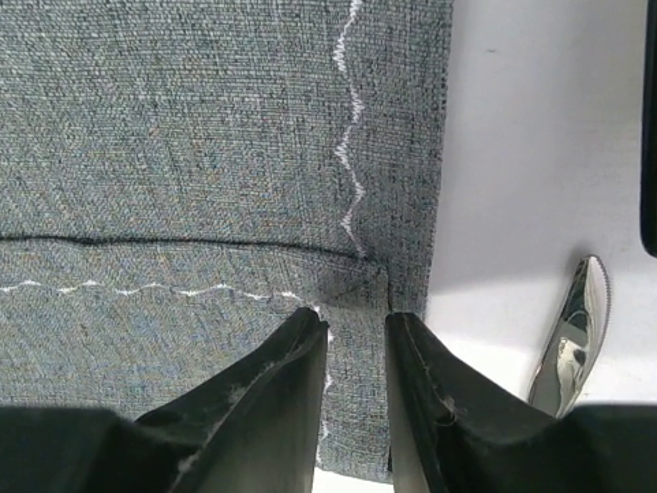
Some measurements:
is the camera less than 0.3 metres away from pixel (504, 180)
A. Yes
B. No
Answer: A
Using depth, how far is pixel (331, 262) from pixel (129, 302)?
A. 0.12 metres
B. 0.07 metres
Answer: B
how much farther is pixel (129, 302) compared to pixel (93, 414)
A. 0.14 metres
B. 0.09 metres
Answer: A
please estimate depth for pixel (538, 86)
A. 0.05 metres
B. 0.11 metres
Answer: B
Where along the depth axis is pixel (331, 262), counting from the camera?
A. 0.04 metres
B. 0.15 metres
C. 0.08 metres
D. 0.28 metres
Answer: B
